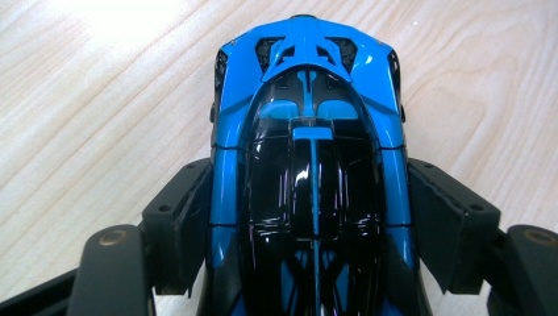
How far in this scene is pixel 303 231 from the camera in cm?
7.4

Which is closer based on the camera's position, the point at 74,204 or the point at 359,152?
the point at 359,152

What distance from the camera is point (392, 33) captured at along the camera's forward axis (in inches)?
5.37

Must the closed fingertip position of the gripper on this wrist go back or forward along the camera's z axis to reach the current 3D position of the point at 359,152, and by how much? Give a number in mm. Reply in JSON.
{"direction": "back", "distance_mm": 32}

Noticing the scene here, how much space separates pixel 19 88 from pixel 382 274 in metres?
0.17

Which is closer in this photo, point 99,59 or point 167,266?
point 167,266

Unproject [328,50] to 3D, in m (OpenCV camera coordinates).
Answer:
(0.016, -0.034, 0.091)

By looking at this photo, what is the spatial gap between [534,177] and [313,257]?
0.351 feet

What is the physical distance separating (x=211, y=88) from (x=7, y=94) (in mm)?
91

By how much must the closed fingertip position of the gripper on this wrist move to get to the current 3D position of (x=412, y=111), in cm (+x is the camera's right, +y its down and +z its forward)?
(4.9, -2.8, 1.1)

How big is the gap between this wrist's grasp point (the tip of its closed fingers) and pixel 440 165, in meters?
0.06

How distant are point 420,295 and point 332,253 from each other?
0.03 m

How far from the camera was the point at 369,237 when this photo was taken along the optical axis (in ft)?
0.25

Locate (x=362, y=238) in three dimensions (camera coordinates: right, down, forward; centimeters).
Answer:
(2.2, 2.1, 7.5)

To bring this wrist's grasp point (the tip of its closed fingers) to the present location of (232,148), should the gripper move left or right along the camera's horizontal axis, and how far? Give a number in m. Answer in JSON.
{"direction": "left", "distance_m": 0.024}

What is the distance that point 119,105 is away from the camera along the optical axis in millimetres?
125

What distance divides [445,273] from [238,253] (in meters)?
0.05

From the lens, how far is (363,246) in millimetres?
74

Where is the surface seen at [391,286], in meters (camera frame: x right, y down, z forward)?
(0.029, 0.033, 0.074)

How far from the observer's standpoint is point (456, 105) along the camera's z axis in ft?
0.41

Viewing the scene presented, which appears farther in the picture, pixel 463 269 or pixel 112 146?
pixel 112 146

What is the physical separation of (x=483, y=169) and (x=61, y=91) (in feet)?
0.61

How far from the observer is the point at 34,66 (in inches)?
5.15

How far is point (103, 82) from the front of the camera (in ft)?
0.42

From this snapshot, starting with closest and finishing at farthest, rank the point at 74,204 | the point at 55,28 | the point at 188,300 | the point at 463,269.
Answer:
the point at 463,269
the point at 188,300
the point at 74,204
the point at 55,28

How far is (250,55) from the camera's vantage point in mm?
93

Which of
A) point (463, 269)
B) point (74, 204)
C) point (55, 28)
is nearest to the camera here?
point (463, 269)
